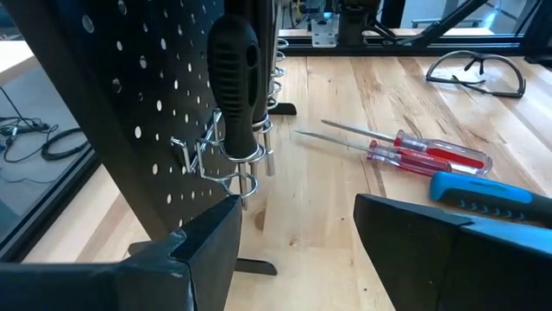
**Question:** Camera's view: is rightward or leftward the way to push the blue-handled screwdriver at (x=481, y=195) so it ends up touching the black-handled screwdriver at (x=233, y=43)?
A) rightward
B) leftward
**Answer:** B

**Question:** If a cursor moved straight across the picture from left to right, would it pass the black-handled screwdriver at (x=233, y=43) before the blue-handled screwdriver at (x=481, y=195)?
A) yes
B) no
**Answer:** A

**Question:** If you ran a tape measure from the lens to each object, which of the black-handled screwdriver at (x=233, y=43) or the blue-handled screwdriver at (x=481, y=195) would give the smaller reading?
A) the black-handled screwdriver
B) the blue-handled screwdriver
**Answer:** A

